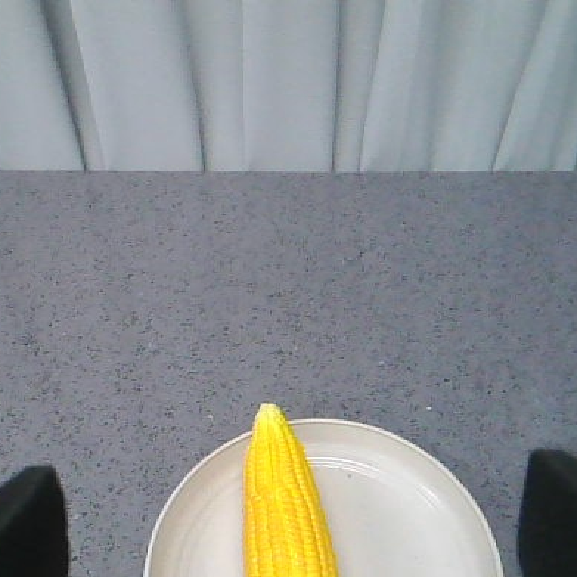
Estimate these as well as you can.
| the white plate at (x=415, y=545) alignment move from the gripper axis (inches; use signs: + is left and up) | (-3, -8) |
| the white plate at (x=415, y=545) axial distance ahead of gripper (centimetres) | 25 |
